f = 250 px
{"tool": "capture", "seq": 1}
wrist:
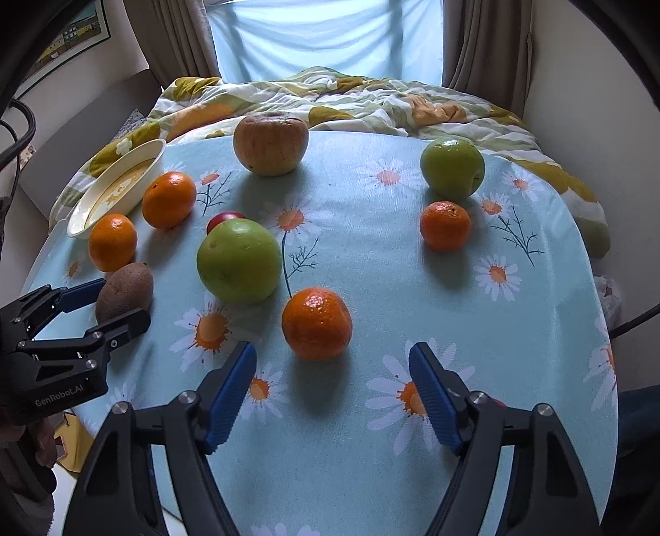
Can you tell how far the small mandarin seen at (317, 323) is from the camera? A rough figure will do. The depth is 116mm.
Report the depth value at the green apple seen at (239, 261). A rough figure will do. Roughly 128mm.
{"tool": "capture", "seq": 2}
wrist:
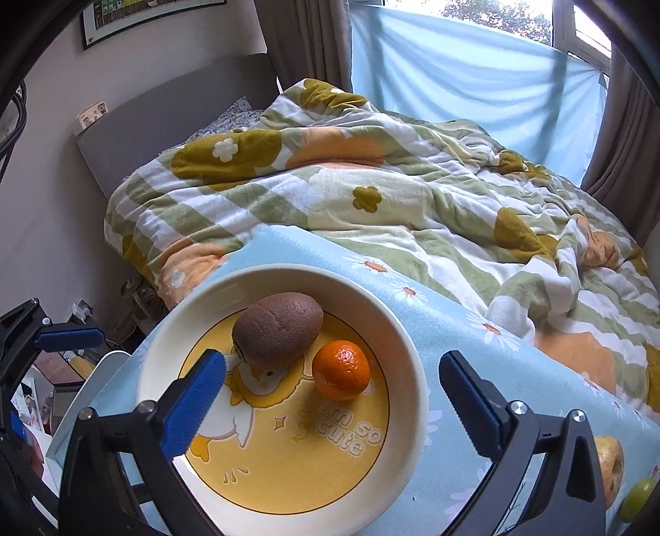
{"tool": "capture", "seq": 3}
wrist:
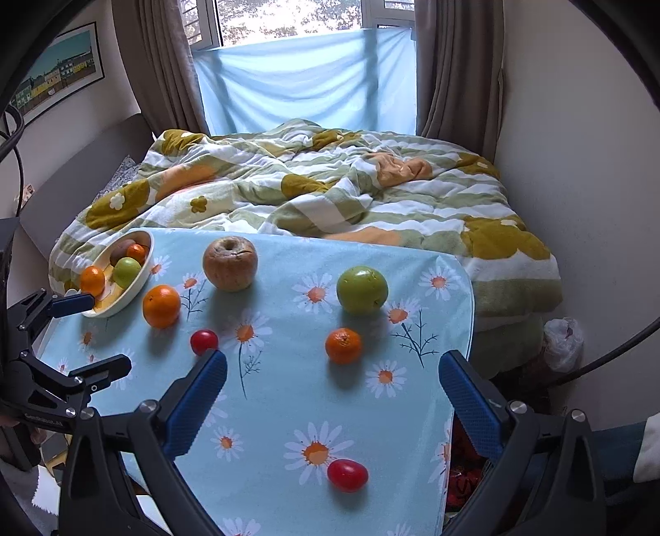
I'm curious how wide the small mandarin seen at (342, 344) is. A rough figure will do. Around 35mm across.
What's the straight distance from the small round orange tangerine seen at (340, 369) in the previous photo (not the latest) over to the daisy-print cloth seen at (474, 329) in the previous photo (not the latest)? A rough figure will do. It's about 124mm.
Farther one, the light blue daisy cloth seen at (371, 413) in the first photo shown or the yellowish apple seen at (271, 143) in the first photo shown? The yellowish apple, by depth.
